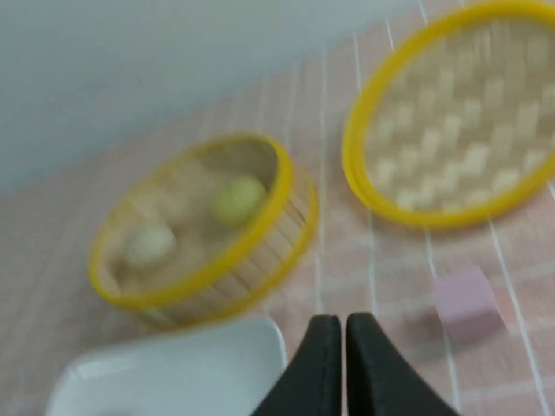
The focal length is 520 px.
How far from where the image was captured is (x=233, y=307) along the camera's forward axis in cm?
45.5

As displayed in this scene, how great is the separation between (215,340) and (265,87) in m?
0.429

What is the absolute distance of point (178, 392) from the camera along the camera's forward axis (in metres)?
0.430

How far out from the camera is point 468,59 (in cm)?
44.8

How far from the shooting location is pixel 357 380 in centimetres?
9.1

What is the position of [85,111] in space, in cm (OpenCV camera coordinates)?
(-30.2, -15.3, 86.4)

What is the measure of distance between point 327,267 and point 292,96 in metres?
0.317

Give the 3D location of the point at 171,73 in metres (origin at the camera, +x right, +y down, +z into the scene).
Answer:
(-0.156, -0.201, 0.802)

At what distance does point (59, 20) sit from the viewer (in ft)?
2.487

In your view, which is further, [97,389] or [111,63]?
[111,63]

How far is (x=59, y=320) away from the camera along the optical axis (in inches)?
24.55

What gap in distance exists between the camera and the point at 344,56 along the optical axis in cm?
68.8

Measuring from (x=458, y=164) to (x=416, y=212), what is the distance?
0.056 m

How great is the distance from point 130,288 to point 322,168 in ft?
0.740

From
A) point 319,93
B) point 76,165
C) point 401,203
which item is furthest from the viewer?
point 76,165

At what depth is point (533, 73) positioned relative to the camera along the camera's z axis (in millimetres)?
399

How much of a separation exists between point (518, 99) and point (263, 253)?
0.792 ft

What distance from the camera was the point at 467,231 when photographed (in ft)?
1.277

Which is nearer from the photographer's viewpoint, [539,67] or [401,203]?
[539,67]

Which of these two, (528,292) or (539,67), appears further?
(539,67)

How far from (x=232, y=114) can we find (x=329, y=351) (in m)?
0.683

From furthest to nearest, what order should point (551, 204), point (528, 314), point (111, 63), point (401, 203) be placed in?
point (111, 63) > point (401, 203) > point (551, 204) > point (528, 314)

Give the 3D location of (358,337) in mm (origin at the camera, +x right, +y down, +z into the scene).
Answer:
(15, 25, 99)
